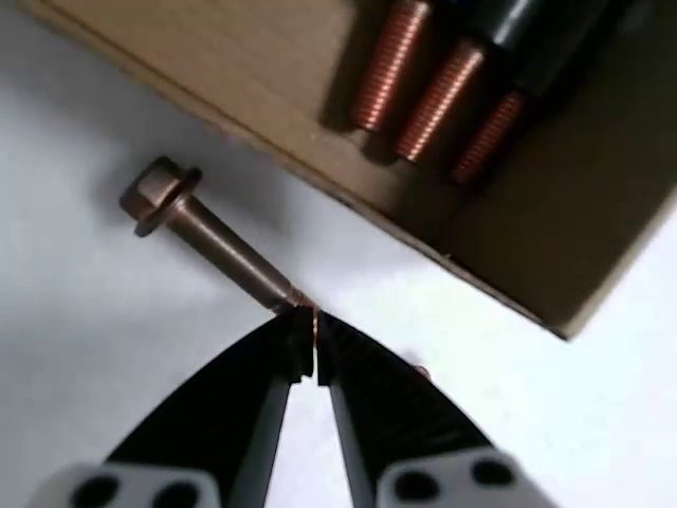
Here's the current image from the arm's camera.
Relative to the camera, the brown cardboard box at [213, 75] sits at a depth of 12 cm.
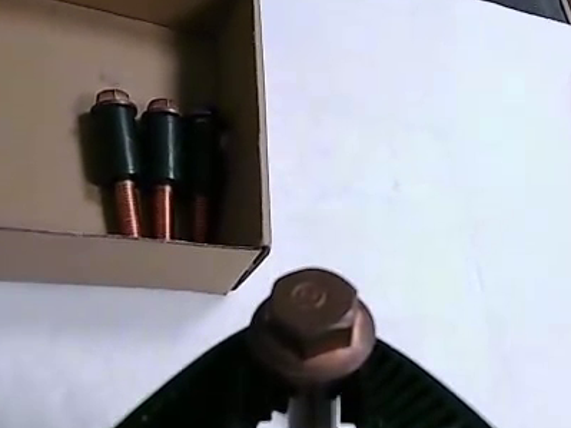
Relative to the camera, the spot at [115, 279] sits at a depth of 29 cm.
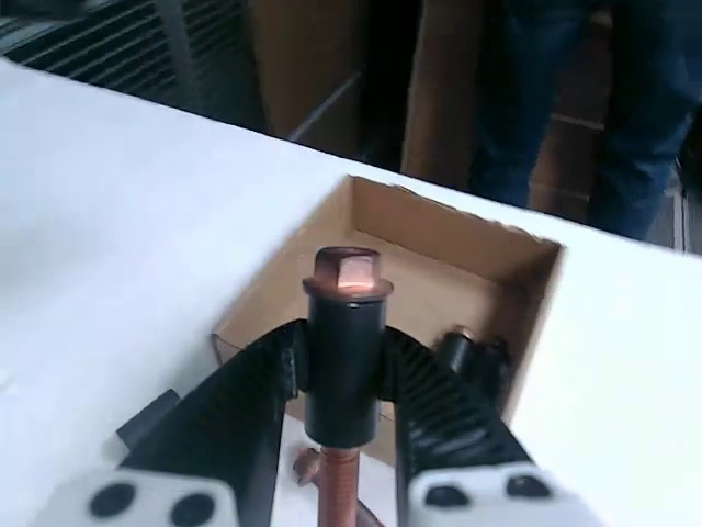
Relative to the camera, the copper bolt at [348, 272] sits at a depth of 12 cm.
